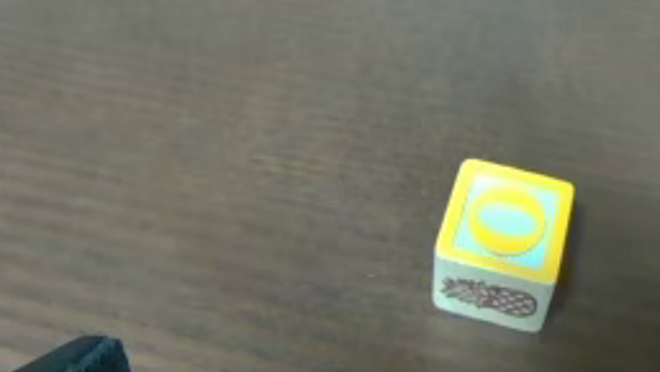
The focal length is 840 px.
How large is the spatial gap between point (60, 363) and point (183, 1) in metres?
0.215

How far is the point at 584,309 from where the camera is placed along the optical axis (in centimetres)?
22.0

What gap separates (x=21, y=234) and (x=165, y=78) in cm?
6.1

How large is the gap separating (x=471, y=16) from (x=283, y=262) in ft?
0.352

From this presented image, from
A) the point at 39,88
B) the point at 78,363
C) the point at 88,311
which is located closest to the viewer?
the point at 78,363

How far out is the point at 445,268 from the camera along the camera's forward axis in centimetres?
20.5

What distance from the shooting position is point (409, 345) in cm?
22.0

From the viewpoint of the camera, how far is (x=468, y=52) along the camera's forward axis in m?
0.271

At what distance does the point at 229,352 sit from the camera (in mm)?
224

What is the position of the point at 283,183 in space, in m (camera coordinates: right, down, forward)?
(-0.012, -0.001, 0.250)

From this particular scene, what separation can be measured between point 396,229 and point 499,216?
43 millimetres

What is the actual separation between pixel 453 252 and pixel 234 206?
7.3cm

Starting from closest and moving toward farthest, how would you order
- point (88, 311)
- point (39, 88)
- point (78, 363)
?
point (78, 363)
point (88, 311)
point (39, 88)

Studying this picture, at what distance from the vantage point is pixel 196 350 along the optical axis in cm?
22.6

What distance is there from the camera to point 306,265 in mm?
235

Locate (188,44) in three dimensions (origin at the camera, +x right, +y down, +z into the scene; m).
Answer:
(-0.044, -0.046, 0.281)

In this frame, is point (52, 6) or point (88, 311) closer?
point (88, 311)

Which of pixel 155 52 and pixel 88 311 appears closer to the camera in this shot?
pixel 88 311

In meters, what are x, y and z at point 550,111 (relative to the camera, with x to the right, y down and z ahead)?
(0.070, -0.023, 0.256)

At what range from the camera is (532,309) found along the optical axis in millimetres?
207

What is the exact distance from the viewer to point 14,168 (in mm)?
260

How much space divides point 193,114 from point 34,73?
2.08 inches
